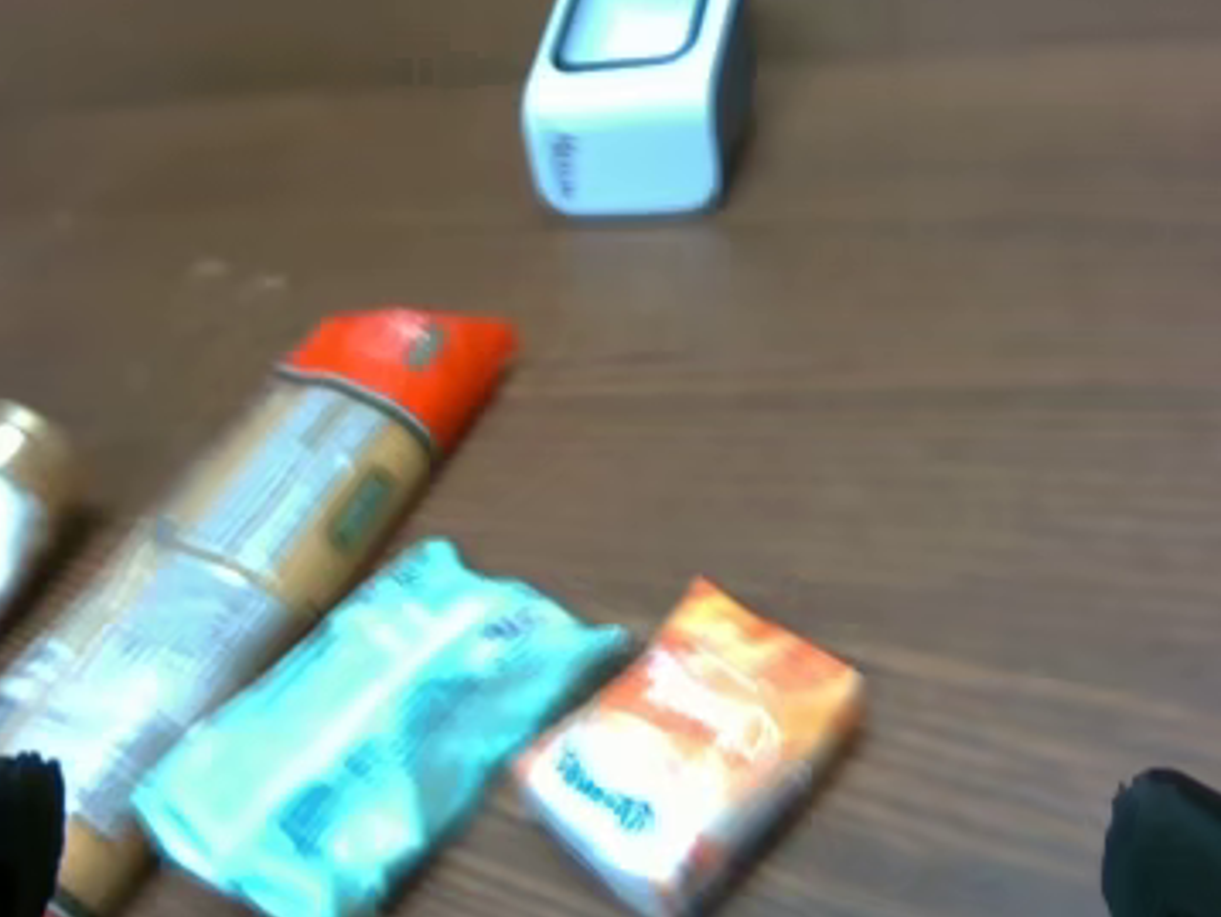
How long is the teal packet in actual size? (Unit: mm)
111 millimeters
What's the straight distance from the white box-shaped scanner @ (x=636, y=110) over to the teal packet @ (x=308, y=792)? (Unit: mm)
318 millimeters
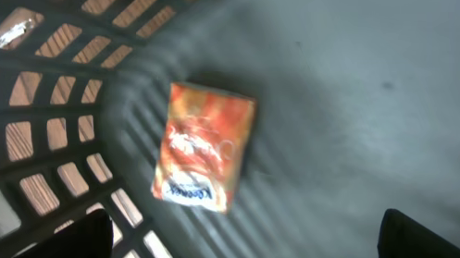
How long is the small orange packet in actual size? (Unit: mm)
71 millimeters
